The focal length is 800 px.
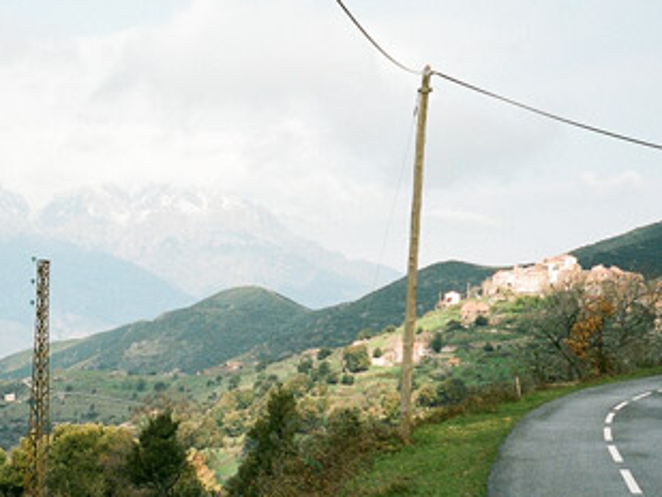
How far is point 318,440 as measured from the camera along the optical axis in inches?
872

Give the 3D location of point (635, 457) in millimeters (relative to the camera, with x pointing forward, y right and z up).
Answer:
(18137, 6498, -4628)

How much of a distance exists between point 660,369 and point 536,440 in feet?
99.9

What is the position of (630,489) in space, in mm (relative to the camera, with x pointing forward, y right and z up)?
(14376, 5106, -4238)

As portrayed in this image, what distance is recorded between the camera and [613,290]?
178ft

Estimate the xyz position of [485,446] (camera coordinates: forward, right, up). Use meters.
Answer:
(20.77, 3.84, -5.13)

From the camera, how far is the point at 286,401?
69.2 meters

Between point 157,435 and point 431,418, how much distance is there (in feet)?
150

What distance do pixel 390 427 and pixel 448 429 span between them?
6.50 ft

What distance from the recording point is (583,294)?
175 feet

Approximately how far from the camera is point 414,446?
22502 millimetres

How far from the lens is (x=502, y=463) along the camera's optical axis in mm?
17680

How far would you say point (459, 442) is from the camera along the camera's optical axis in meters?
22.4

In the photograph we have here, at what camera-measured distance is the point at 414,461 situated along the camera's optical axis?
780 inches

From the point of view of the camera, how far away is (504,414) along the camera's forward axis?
2918 centimetres
